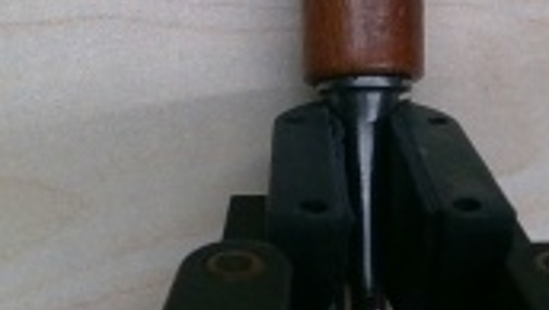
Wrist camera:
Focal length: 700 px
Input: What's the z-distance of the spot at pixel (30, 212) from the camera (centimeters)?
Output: From the viewpoint of this photo, the spot at pixel (30, 212) is 11.2 cm away.
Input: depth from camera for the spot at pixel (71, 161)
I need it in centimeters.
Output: The spot at pixel (71, 161) is at a depth of 11.2 cm.
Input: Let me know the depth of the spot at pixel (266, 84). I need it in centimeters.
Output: Looking through the camera, the spot at pixel (266, 84) is about 11.4 cm away.
